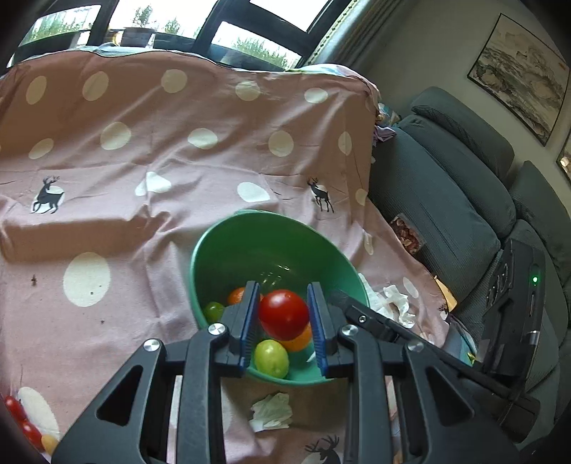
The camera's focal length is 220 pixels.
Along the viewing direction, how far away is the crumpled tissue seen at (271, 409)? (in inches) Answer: approx. 6.3 in
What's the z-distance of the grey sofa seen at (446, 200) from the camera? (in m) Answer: approx. 0.595 m
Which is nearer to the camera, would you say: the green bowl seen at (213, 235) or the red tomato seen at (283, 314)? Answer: the red tomato
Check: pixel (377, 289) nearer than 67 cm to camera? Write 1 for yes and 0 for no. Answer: 1
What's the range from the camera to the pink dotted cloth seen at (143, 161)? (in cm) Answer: approx. 32.2 cm
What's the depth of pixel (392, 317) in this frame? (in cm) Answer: approx. 37.5 cm
